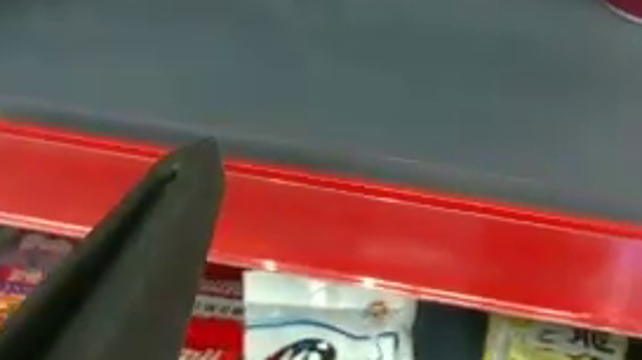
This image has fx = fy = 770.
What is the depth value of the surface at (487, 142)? 10.8in
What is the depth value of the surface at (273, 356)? 26.1in
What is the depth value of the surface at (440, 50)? 12.7in
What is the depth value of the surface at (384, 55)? 12.6in
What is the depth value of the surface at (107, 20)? 13.7in
